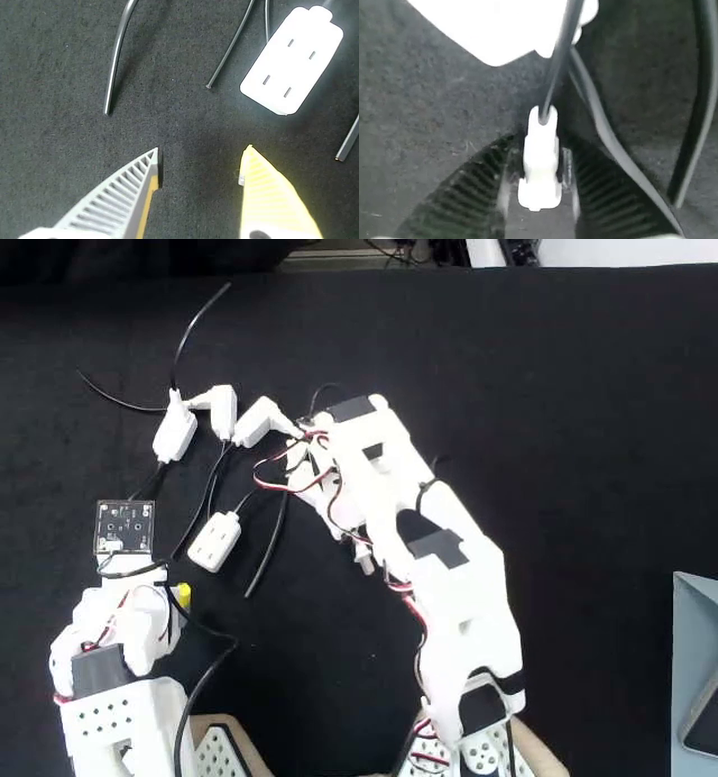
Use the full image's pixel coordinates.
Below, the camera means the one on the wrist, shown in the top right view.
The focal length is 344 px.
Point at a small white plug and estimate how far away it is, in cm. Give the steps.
Position in the image: (540, 159)
Endpoints: (522, 158), (559, 158)
Size in the image = 559 − 522 = 37 px
Physical size ≈ 1.2 cm
Distance = focal length × physical size / size in the image = 344 × 1.2 / 37 = 11.2 cm
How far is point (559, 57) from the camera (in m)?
0.09
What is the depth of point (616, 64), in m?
0.10
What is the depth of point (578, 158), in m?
0.11
